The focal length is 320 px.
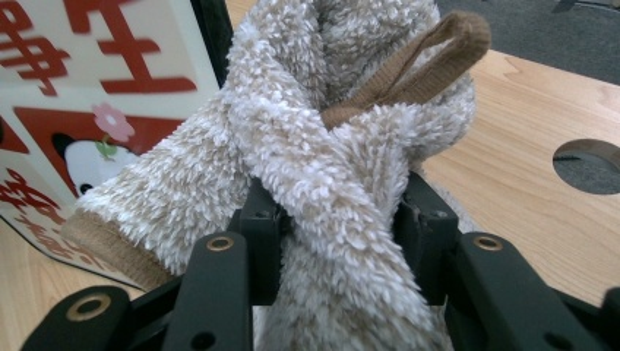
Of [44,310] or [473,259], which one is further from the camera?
[44,310]

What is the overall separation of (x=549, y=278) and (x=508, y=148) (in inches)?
4.15

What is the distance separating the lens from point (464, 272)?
2.56 inches

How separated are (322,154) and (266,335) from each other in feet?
0.150

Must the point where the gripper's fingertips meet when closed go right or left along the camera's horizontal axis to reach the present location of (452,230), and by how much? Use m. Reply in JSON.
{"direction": "right", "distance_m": 0.024}

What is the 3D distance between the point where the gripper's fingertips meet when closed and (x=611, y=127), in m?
0.267

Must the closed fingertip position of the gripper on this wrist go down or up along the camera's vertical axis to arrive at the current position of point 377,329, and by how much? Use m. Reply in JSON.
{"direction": "down", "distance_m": 0.024}

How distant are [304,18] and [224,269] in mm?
78

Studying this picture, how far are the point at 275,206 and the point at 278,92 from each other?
0.032m

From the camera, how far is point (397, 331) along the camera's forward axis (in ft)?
0.205

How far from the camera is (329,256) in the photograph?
69mm

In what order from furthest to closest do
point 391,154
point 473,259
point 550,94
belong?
point 550,94 → point 391,154 → point 473,259

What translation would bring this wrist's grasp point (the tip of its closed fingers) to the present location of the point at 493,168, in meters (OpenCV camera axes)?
(0.140, -0.012, 0.142)

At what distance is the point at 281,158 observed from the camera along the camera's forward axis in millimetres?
80

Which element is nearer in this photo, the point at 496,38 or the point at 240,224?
the point at 240,224

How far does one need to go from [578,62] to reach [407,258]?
4.480 feet

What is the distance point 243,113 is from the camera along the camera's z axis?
87 mm

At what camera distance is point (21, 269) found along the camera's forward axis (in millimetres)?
336

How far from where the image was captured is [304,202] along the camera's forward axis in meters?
0.073

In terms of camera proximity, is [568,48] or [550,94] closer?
[550,94]

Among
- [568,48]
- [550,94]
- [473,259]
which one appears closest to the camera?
[473,259]

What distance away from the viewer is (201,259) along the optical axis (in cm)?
6.4

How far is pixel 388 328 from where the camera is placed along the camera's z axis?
0.206 ft

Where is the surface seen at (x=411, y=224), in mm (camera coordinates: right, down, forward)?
(25, 12, 78)

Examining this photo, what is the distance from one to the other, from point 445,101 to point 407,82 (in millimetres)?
12

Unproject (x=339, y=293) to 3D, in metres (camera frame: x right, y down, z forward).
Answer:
(0.007, 0.025, 0.067)

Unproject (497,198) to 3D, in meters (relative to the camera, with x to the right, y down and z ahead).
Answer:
(0.144, 0.018, 0.242)
